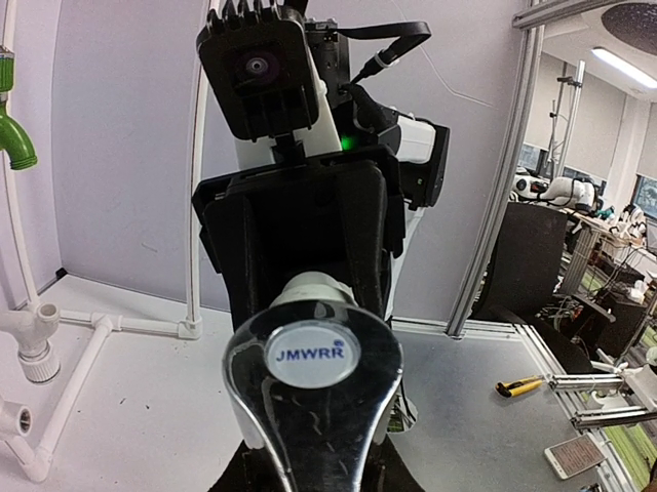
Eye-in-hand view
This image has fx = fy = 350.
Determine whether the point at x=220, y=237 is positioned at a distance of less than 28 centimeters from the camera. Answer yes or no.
yes
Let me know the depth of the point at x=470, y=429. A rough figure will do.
about 52 centimeters
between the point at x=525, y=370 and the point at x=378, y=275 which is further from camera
the point at x=525, y=370
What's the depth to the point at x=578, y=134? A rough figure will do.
about 341 centimeters
